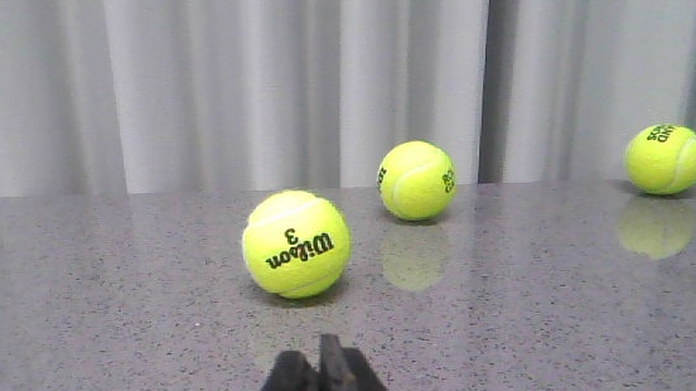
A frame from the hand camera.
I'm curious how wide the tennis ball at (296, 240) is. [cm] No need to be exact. Close to 7 centimetres.
